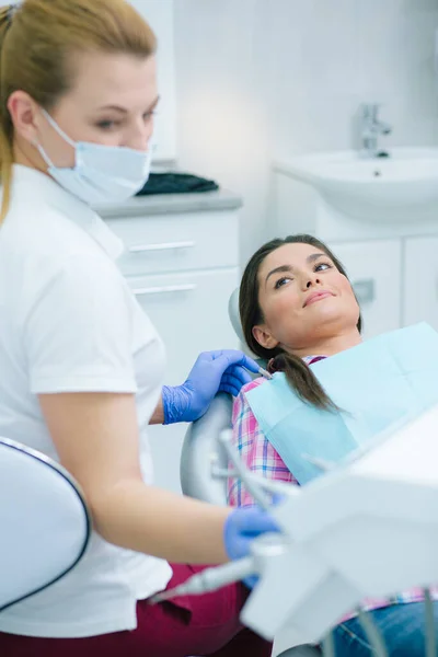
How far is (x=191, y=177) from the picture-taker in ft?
8.91

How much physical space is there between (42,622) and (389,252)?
203 cm

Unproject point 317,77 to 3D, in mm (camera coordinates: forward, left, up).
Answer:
(3207, -332, 850)

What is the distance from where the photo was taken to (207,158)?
10.4 feet

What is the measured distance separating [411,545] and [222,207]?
6.53 ft

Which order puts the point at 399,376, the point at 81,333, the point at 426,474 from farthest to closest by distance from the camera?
the point at 399,376
the point at 81,333
the point at 426,474

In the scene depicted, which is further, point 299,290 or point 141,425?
point 299,290

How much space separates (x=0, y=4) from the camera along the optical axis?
9.30ft

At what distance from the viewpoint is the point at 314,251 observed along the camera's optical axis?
1736mm

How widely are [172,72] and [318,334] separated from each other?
5.33 ft

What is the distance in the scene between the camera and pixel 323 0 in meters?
3.13

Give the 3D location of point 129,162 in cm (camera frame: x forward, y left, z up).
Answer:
(109, 10, 19)

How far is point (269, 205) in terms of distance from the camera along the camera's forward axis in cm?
327

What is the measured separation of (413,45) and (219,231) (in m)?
1.16

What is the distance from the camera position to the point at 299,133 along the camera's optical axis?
3.24 metres

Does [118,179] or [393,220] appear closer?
[118,179]

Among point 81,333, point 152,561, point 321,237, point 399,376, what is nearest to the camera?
point 81,333

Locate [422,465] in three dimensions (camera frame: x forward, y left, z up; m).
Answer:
(0.74, -0.16, -0.11)

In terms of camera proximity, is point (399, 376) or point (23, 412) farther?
point (399, 376)

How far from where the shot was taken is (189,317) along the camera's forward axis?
8.90ft

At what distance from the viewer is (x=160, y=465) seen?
2.73 m

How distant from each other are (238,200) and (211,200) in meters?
0.08

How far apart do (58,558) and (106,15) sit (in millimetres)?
584
